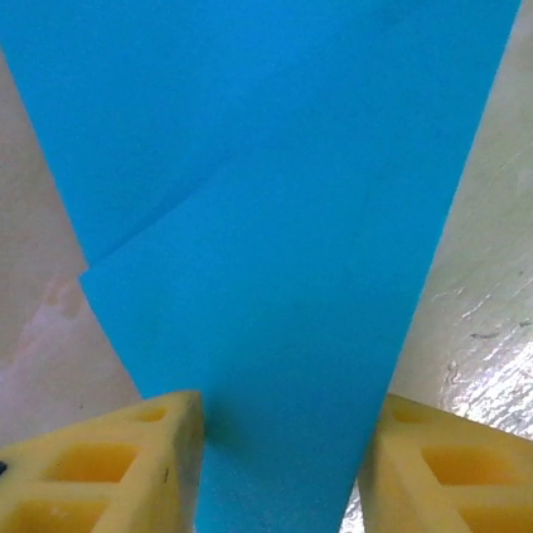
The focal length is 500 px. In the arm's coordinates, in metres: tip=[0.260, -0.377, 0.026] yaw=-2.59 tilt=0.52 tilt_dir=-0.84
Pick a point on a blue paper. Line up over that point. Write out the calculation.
Blue paper: at (253, 101)
Spot straight below the gripper: (277, 385)
Error right in the picture ≈ -0.007 m
Error up in the picture ≈ 0.056 m
Picture right, in the arm's axes = (cos(yaw), sin(yaw)) = (cos(-2.59), sin(-2.59)) = (-0.852, -0.524)
Picture up, in the arm's axes = (-sin(yaw), cos(yaw)) = (0.524, -0.852)
Move = error right × picture right + error up × picture up = -0.007 × (-0.852, -0.524) + 0.056 × (0.524, -0.852) = (0.035, -0.044) m
Target = tip + move = (0.260, -0.377) + (0.035, -0.044) = (0.295, -0.421) m
Length of the move = √(0.035² + (-0.044)²) = 0.056 m
Lined up before the move (within 0.02 m)? 0.056 ≥ 0.02, so no
